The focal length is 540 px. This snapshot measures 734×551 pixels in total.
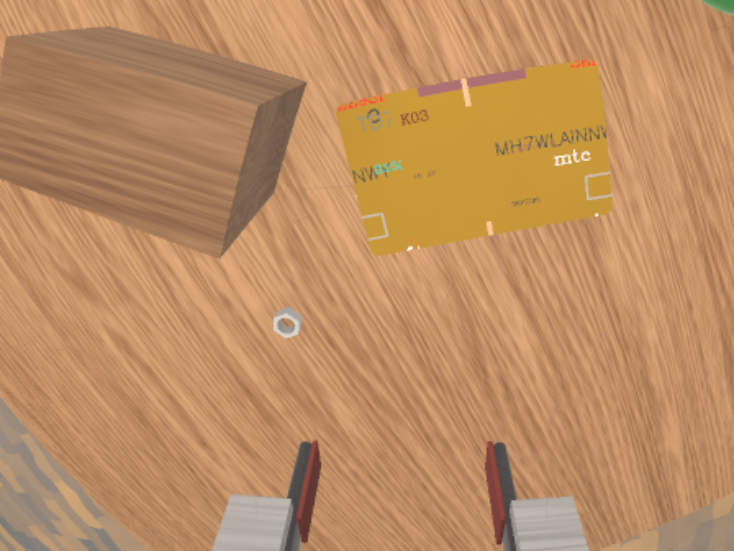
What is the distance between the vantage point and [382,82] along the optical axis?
0.162 m

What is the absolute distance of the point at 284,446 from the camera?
0.234m

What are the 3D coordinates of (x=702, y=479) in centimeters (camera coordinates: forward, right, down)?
(22.7, 17.2, 10.7)

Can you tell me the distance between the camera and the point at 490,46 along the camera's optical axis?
154 mm

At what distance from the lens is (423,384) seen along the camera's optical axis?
0.211m

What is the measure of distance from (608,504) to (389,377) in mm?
138

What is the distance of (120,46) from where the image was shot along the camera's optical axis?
0.436 ft

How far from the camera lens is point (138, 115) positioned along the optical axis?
4.64 inches

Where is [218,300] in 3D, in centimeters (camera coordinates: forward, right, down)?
(20.3, -5.7, 1.0)

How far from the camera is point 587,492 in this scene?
0.234 m

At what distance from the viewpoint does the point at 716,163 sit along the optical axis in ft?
0.526
